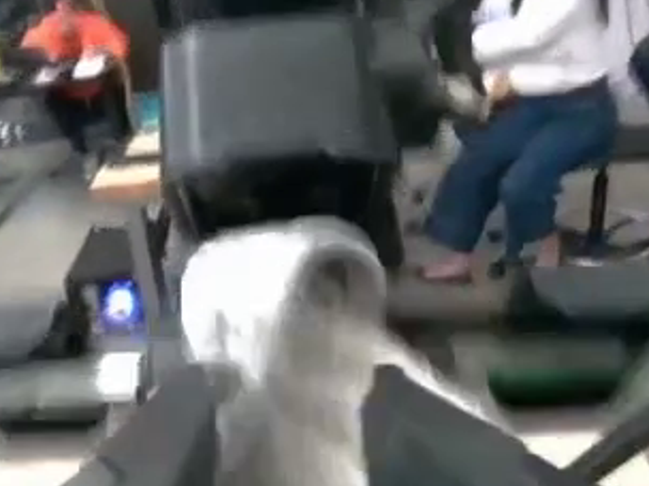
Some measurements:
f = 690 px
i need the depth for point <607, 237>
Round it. 293 cm
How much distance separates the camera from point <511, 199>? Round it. 243 cm
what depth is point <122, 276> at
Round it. 202 cm
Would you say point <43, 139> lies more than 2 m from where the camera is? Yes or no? Yes
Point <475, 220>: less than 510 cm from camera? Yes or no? Yes
